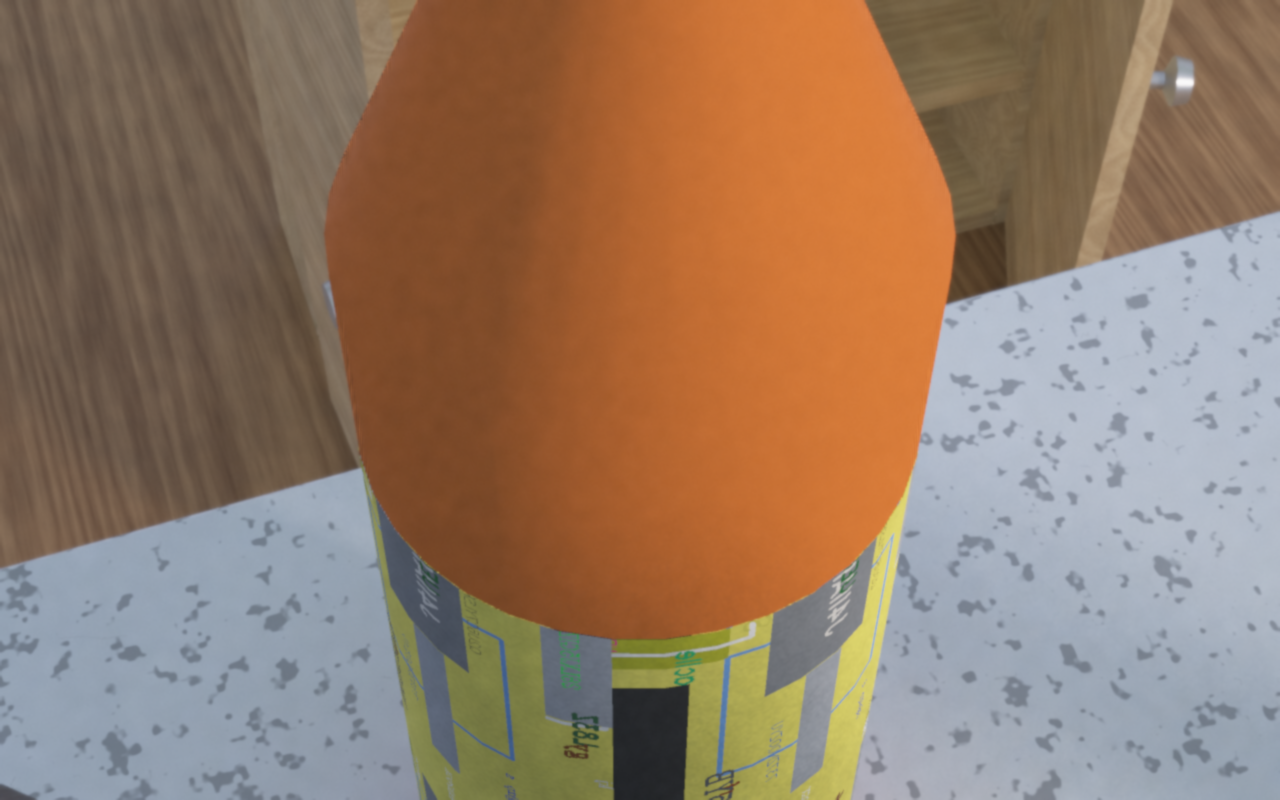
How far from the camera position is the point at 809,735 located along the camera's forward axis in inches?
11.52

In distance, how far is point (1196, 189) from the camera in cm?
158.7

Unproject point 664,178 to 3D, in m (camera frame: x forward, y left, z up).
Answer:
(0.209, -0.002, 0.022)

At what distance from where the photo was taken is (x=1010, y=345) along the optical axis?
1.564ft

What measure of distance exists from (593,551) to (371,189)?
0.05 m

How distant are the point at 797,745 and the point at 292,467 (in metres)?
1.16

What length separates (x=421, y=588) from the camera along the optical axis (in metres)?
0.27

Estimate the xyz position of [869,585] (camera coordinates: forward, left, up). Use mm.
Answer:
(273, -30, -25)

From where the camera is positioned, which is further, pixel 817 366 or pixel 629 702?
pixel 629 702

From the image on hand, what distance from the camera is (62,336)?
1492mm

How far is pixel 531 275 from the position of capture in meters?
0.22

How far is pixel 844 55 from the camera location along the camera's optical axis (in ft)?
0.71

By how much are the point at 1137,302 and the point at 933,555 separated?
8.9cm

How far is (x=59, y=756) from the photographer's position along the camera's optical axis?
0.41 m

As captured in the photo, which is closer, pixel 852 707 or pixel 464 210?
pixel 464 210

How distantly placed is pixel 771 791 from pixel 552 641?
5.7cm

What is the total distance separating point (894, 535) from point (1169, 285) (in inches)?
9.34

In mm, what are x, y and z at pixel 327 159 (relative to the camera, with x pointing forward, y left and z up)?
(1086, 165, 127)

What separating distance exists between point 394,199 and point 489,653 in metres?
0.07

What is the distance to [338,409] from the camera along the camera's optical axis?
1.43 m

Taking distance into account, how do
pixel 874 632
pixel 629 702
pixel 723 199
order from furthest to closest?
pixel 874 632 > pixel 629 702 > pixel 723 199

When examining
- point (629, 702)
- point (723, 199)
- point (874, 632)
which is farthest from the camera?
point (874, 632)
